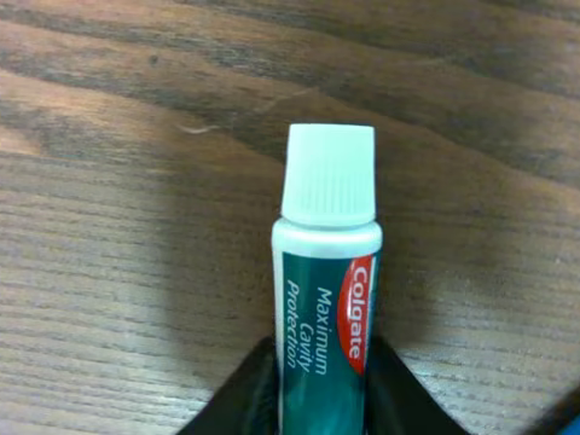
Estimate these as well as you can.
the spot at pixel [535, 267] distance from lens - 8.8 cm
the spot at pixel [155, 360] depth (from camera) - 10.0 cm
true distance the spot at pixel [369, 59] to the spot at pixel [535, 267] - 6.1 cm
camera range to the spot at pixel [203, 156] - 8.9 cm
